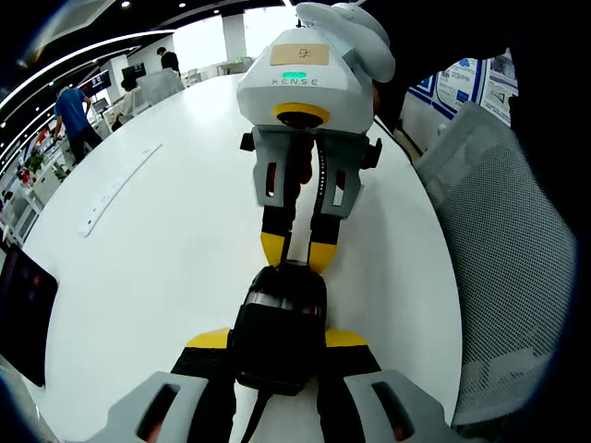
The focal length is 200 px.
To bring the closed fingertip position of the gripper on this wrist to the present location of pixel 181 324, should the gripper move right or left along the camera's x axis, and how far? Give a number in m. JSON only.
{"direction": "left", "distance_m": 0.104}

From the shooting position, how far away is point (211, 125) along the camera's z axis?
42.9 cm

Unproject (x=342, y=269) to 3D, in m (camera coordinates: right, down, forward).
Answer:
(0.058, 0.036, 0.192)

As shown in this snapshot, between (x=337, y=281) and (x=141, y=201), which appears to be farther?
(x=141, y=201)

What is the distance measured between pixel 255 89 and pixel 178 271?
190 mm

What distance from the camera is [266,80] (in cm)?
6.8

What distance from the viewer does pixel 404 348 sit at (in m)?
0.14

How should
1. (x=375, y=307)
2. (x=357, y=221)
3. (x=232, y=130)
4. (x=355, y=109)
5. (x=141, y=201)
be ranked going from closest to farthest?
(x=355, y=109) → (x=375, y=307) → (x=357, y=221) → (x=141, y=201) → (x=232, y=130)

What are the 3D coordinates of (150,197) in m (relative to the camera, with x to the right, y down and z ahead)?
(-0.223, -0.059, 0.265)

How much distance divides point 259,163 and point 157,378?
5.87 inches

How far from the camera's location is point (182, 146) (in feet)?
1.21

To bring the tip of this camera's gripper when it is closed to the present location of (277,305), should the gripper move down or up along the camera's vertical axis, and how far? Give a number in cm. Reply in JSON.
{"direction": "up", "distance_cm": 2.4}

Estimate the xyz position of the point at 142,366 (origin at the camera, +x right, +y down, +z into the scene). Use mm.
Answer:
(-143, 134, 122)

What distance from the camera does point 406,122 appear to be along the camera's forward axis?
80.80 inches

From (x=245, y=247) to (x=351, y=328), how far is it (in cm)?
13.5

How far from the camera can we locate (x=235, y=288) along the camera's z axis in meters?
0.18

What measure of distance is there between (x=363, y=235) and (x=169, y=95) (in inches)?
63.28

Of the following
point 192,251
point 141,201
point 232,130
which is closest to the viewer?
point 192,251

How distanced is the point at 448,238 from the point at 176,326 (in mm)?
378

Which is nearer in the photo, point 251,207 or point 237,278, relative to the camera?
point 237,278

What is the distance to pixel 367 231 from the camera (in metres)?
0.22

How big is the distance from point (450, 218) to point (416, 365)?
0.23 metres

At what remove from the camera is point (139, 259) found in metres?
0.20

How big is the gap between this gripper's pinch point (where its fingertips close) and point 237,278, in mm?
89

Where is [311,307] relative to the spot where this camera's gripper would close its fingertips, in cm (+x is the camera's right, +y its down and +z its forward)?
(0.9, -2.2, -2.4)

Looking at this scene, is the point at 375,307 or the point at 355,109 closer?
the point at 355,109

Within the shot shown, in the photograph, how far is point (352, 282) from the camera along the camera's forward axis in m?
0.18
